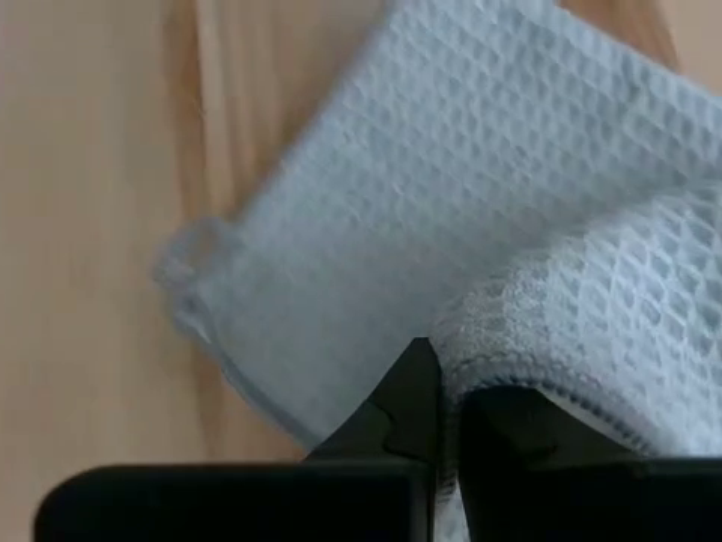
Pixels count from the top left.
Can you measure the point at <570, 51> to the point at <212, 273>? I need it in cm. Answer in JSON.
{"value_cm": 14.6}
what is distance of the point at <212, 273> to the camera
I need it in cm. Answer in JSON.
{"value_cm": 17.6}
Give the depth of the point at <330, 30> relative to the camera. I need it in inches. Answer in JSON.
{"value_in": 7.6}
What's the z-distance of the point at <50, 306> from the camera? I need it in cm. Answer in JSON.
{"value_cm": 19.1}
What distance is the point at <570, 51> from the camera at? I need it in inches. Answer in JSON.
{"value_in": 6.5}
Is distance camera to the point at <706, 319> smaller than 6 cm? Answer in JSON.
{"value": false}
